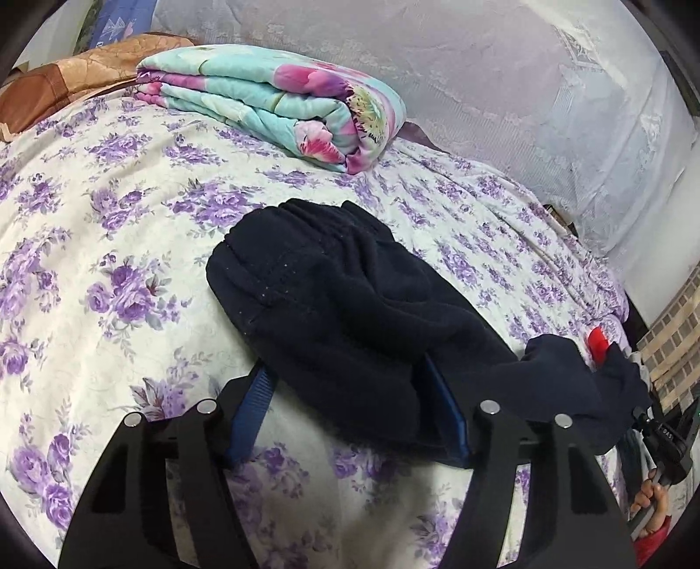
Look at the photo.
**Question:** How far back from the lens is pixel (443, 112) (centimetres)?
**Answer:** 54

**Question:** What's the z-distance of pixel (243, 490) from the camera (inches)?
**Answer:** 3

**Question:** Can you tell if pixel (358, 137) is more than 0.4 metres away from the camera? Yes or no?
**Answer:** No

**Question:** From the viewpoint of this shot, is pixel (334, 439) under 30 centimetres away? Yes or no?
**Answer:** Yes

